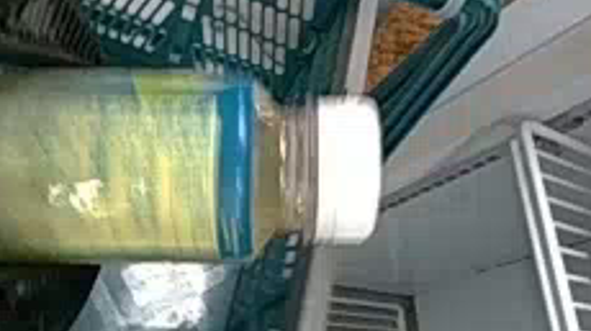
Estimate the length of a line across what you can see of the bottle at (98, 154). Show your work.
Actual size ≈ 5.2 cm
Opposite edges: (98, 70), (98, 260)
Size in the image = 260 - 70 = 190 px
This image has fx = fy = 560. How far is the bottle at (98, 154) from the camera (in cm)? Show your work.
Distance from the camera = focal length · actual size / size in the image = 560 · 5.2 / 190 = 15.3 cm
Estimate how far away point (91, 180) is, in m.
0.142
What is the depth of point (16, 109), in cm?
14.6
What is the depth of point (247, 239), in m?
0.147
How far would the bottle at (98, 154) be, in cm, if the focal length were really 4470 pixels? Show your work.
Distance from the camera = focal length · actual size / size in the image = 4470 · 5.2 / 190 = 122.3 cm
